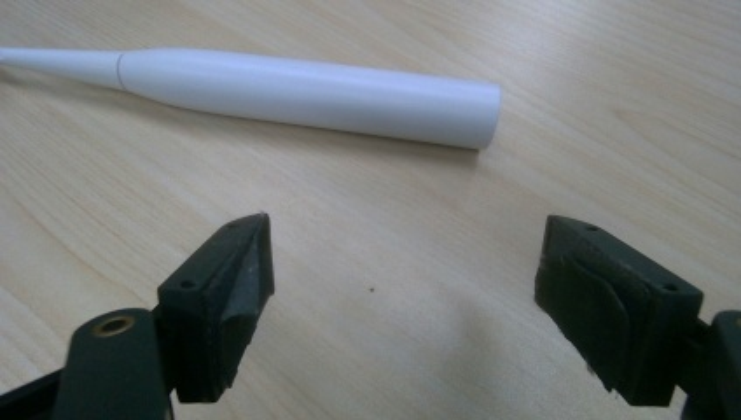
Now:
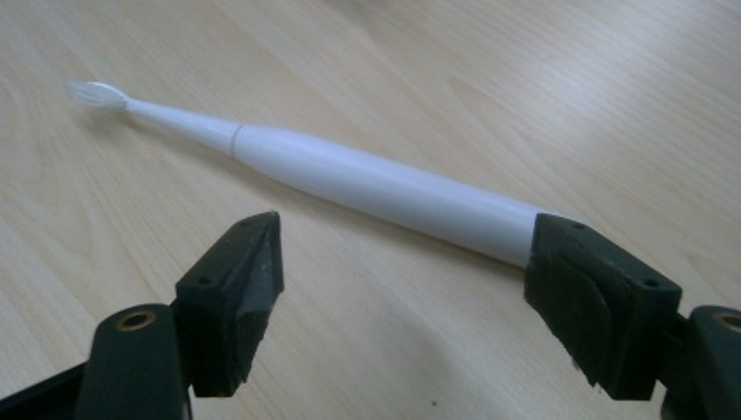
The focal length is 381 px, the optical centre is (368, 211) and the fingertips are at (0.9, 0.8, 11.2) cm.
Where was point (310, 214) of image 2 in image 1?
[220, 135]
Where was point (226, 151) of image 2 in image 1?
[114, 85]
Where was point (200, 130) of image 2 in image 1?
[78, 67]
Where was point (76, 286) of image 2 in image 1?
out of view
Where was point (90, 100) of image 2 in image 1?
out of view
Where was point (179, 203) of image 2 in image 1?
[74, 148]
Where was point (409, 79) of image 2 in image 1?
out of view
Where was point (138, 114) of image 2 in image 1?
[8, 63]
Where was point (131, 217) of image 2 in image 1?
[21, 170]
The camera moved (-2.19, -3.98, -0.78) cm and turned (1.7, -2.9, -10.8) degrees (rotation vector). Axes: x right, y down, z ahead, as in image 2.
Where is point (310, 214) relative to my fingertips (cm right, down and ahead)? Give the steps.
In image 1: (220, 135)
Lens distortion: small
With the camera's turn undone = (220, 135) rotated by (-1.7, 2.9, 10.8) degrees = (258, 124)
Disparity in y = 124 − 214 = -90 px
Pixels from centre = 124 − 211 = -87 px
Depth = (focal length × move down − pixels from centre × move ahead) ÷ disparity = (381 × (-3.98) − (-87) × (-0.78)) ÷ (-90) = (-1516.38 − 67.86) ÷ (-90) = -1584.24 ÷ (-90) = 17.6 cm
Right of the camera = (x − centre x) × depth ÷ focal length = (310 − 368) × 17.6 ÷ 381 = -2.7 cm
Down from the camera = (y − centre y) × depth ÷ focal length = (214 − 211) × 17.6 ÷ 381 = 0.1 cm
Offset = (right, down, depth) − fingertips = (-2.7, 0.1, 17.6) − (0.9, 0.8, 11.2) = (-3.6, -0.7, 6.4) cm
Would the fingertips close on that exact spot? no
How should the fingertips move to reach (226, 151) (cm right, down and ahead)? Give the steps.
In image 1: (114, 85)
Lens distortion: small
With the camera's turn undone = (114, 85) rotated by (-1.7, 2.9, 10.8) degrees = (169, 59)
Disparity in y = 59 − 151 = -92 px
Pixels from centre = 59 − 211 = -152 px
Depth = (focal length × move down − pixels from centre × move ahead) ÷ disparity = (381 × (-3.98) − (-152) × (-0.78)) ÷ (-92) = (-1516.38 − 118.56) ÷ (-92) = -1634.94 ÷ (-92) = 17.8 cm
Right of the camera = (x − centre x) × depth ÷ focal length = (226 − 368) × 17.8 ÷ 381 = -6.6 cm
Down from the camera = (y − centre y) × depth ÷ focal length = (151 − 211) × 17.8 ÷ 381 = -2.8 cm
Offset = (right, down, depth) − fingertips = (-6.6, -2.8, 17.8) − (0.9, 0.8, 11.2) = (-7.5, -3.6, 6.6) cm
Would the fingertips close on that exact spot? no
